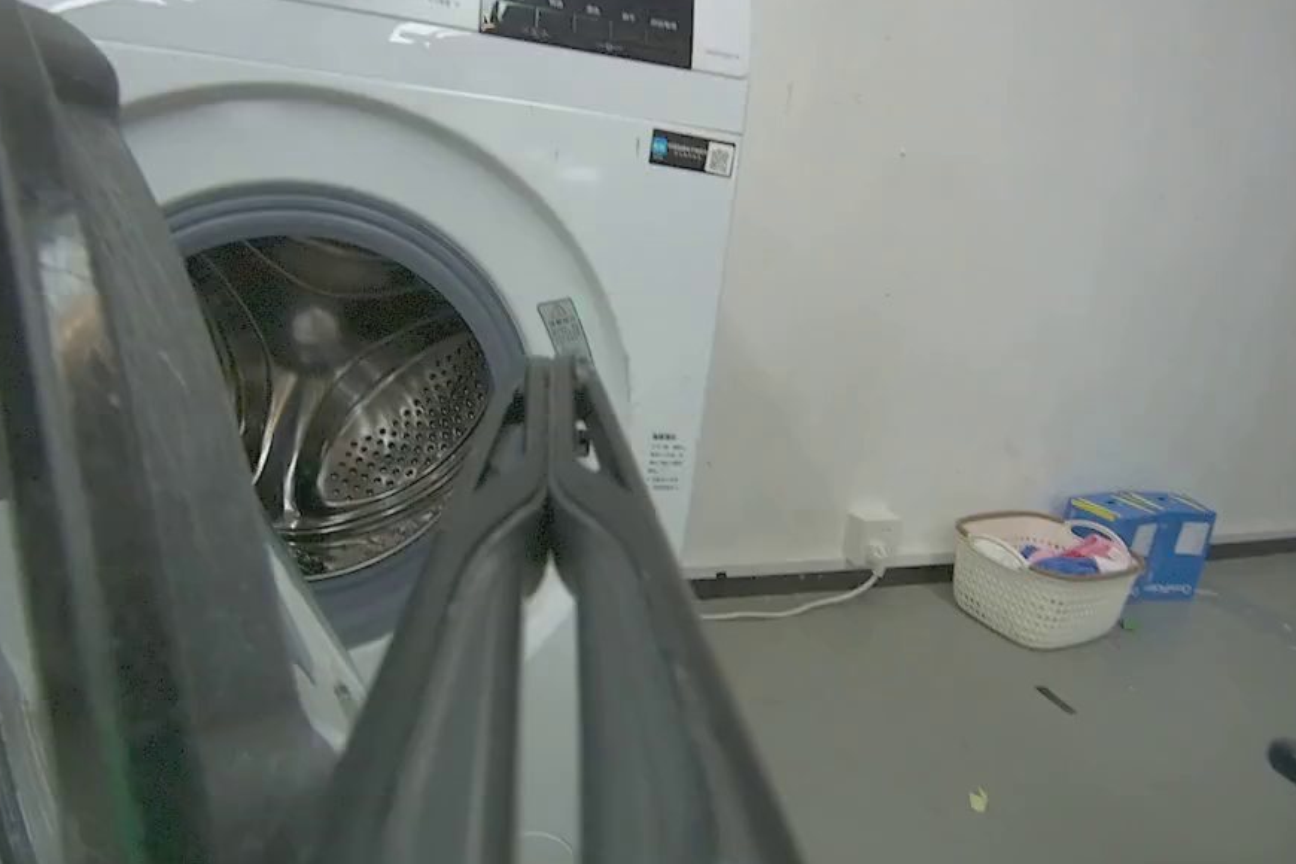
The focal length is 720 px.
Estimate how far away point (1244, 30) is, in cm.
134.5
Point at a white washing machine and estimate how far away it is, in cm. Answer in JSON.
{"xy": [429, 58], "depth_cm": 47.0}
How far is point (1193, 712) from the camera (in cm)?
107.8
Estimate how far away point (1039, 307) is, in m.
1.347
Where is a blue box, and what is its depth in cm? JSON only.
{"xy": [1158, 520], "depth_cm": 139.1}
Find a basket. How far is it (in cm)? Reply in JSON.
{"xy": [1044, 610], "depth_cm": 121.3}
